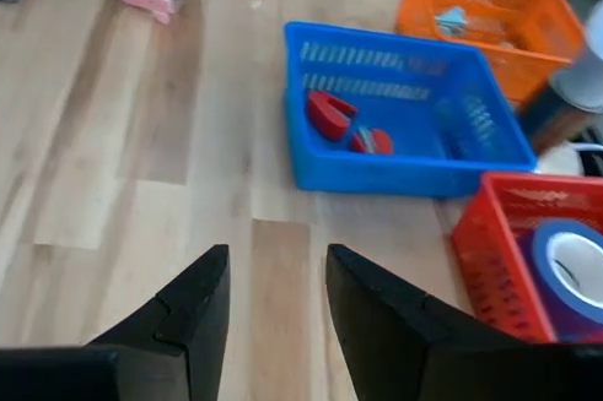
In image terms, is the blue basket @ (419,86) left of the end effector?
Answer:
No.
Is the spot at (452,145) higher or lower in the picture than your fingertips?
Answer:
In the picture, the spot at (452,145) appears higher than the fingertips.
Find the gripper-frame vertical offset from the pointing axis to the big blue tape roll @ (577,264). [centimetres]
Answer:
It's 6.6 centimetres down in the gripper's frame.
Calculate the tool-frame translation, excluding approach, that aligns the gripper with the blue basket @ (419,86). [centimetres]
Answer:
It's 12.8 centimetres to the right and 2.3 centimetres up in the gripper's frame.
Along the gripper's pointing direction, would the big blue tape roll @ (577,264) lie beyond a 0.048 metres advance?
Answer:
Yes.
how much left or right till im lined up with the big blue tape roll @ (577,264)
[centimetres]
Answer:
From here, 18.5 centimetres to the right.
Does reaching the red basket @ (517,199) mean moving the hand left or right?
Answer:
From what I can see, right.
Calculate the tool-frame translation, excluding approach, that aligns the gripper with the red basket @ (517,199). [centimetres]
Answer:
Aligning the claw with the red basket @ (517,199) in the tool frame takes 16.1 centimetres to the right and 3.6 centimetres down.
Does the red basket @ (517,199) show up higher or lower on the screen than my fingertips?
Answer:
The red basket @ (517,199) is higher in the photo.
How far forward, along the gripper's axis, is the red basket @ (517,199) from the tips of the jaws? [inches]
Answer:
The red basket @ (517,199): 5.4 inches.
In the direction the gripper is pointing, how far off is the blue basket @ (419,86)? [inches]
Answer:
About 9.1 inches, forward only.
